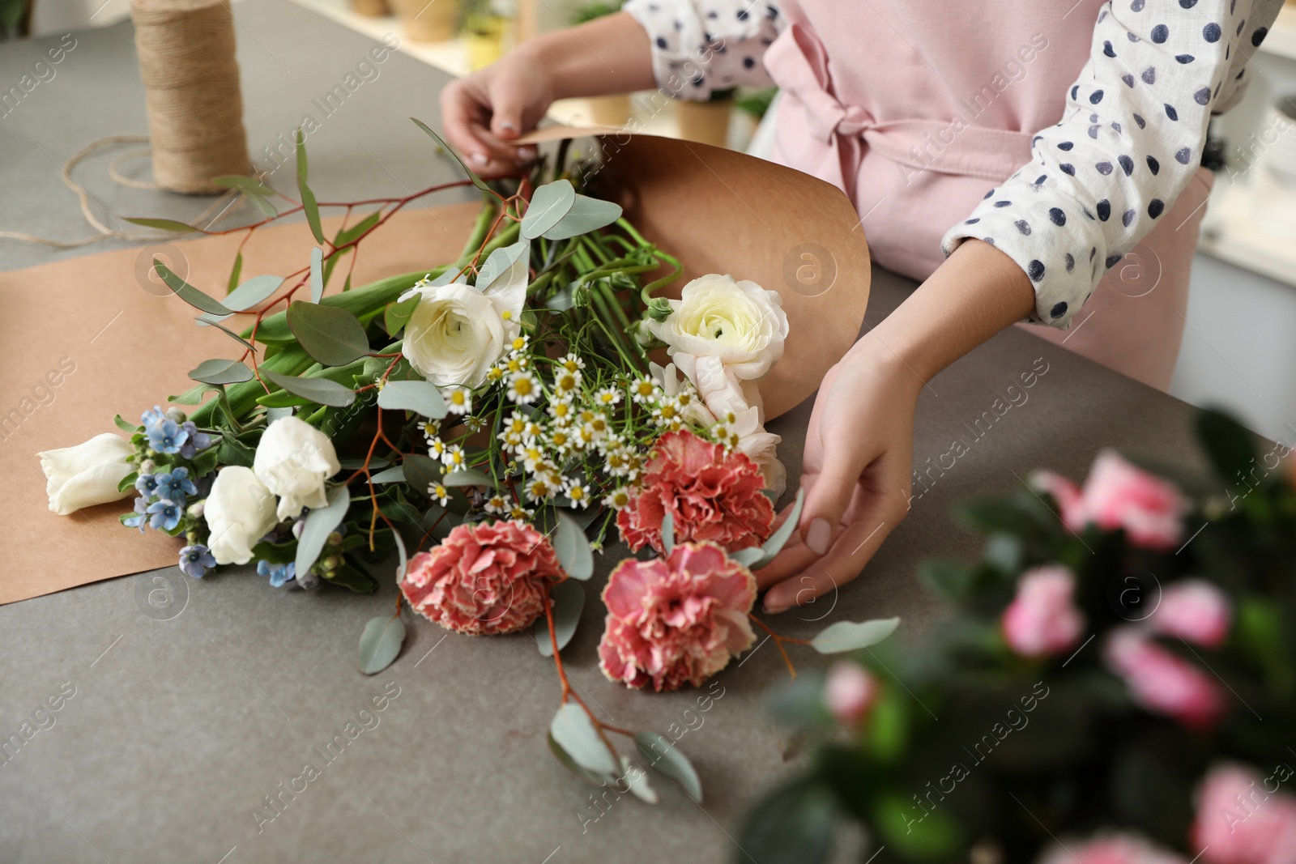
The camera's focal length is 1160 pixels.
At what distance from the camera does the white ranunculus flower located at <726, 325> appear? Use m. The white ranunculus flower located at <726, 325> sits about 0.53 m away.
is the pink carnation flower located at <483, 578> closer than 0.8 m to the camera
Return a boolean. true
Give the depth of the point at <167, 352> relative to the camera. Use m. About 0.61 m.
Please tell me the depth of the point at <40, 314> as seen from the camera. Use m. The point at <40, 314> sits about 0.63 m away.
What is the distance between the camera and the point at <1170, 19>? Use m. Maybe 0.58 m.
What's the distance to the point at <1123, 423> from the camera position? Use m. About 0.60 m.
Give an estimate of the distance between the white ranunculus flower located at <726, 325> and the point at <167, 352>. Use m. Best guess: 0.30 m.
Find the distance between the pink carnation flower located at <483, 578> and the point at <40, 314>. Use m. Roughly 0.35 m.
